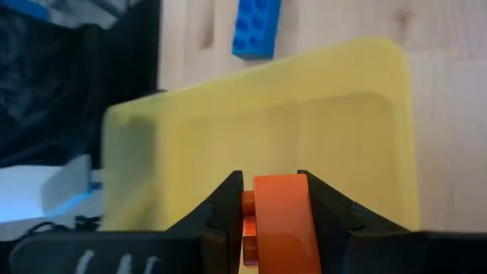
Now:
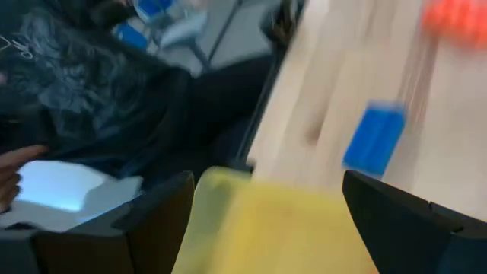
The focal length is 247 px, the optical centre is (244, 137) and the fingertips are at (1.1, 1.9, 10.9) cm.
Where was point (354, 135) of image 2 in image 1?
[236, 20]
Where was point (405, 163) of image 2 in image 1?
[290, 34]
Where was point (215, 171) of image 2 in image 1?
[119, 106]
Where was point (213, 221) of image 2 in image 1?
[144, 161]
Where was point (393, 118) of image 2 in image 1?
out of view
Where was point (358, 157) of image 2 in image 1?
[245, 40]
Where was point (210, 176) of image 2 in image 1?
[114, 112]
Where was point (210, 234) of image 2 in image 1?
[145, 175]
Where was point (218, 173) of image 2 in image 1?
[124, 106]
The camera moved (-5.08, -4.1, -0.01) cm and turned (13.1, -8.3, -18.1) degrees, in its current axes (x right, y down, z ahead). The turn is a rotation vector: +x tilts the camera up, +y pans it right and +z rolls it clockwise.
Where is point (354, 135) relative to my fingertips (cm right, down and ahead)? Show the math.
Same point in image 1: (236, 20)
Lens distortion: small
Corrected for the turn = (236, 20) rotated by (-13.1, 8.3, 18.1) degrees = (297, 90)
Disparity in x = 297 − 354 = -57 px
Pixels from centre = 297 − 244 = 53 px
Depth = (focal length × move right − pixels from centre × move ahead) / disparity = (247 × (-5.08) − 53 × (-0.01)) / (-57) = (-1254.76 − (-0.53)) / (-57) = -1254.23 / (-57) = 22.0 cm
Right of the camera = (x − centre x) × depth / focal length = (354 − 244) × 22.0 / 247 = 9.8 cm
Down from the camera = (y − centre y) × depth / focal length = (135 − 137) × 22.0 / 247 = -0.2 cm
Offset = (right, down, depth) − fingertips = (9.8, -0.2, 22.0) − (1.1, 1.9, 10.9) = (8.7, -2.1, 11.1) cm
Would the fingertips close on that exact spot? no
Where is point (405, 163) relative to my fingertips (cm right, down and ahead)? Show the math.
Same point in image 1: (290, 34)
Lens distortion: small
Corrected for the turn = (290, 34) rotated by (-13.1, 8.3, 18.1) degrees = (345, 116)
Disparity in x = 345 − 405 = -60 px
Pixels from centre = 345 − 244 = 101 px
Depth = (focal length × move right − pixels from centre × move ahead) / disparity = (247 × (-5.08) − 101 × (-0.01)) / (-60) = (-1254.76 − (-1.01)) / (-60) = -1253.75 / (-60) = 20.9 cm
Right of the camera = (x − centre x) × depth / focal length = (405 − 244) × 20.9 / 247 = 13.6 cm
Down from the camera = (y − centre y) × depth / focal length = (163 − 137) × 20.9 / 247 = 2.2 cm
Offset = (right, down, depth) − fingertips = (13.6, 2.2, 20.9) − (1.1, 1.9, 10.9) = (12.5, 0.3, 10.0) cm
Would the fingertips close on that exact spot? no
